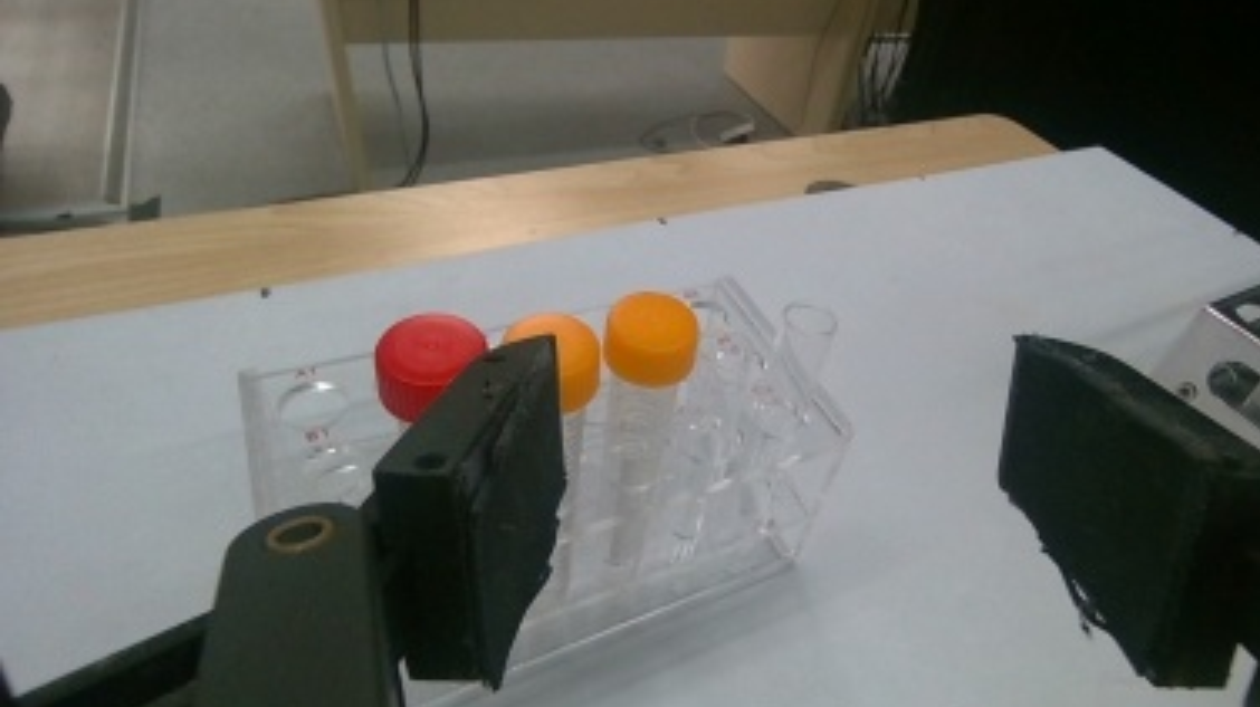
dist the orange-capped plastic tube at x=655, y=330 to the red cap at x=430, y=346?

4.7 cm

How wide is the orange-capped plastic tube at x=655, y=330, so I know how far to open the claw?

roughly 1.9 cm

between the orange-capped plastic tube at x=655, y=330 and the red cap at x=430, y=346 which is further from camera

The orange-capped plastic tube is deeper.

